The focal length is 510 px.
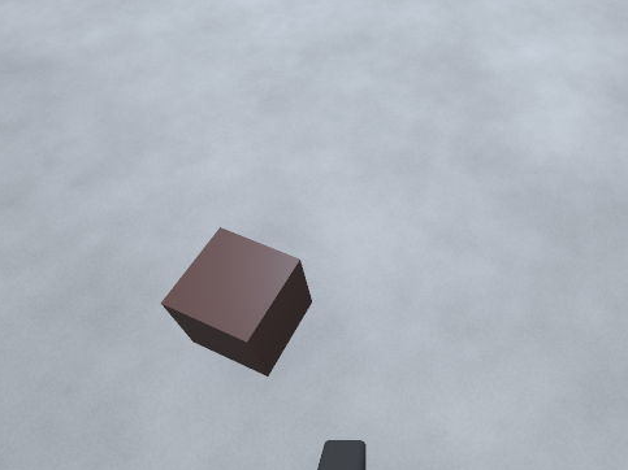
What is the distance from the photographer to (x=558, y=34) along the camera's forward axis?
26.6cm

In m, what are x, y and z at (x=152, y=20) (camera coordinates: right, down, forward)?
(-0.090, -0.124, 0.308)

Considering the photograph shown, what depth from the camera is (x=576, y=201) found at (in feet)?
0.664

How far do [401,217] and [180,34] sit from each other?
0.176 m

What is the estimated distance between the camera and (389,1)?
11.75 inches

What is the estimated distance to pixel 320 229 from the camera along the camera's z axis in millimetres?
212

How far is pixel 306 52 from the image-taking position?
278 millimetres

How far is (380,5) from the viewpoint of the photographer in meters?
0.297

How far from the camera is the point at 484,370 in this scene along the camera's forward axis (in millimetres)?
169

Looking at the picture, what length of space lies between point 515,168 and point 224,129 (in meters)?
0.138

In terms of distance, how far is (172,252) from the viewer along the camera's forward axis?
0.703 feet

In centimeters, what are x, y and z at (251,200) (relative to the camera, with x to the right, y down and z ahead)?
(-2.6, -1.5, 22.4)

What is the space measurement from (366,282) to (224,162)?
90 millimetres
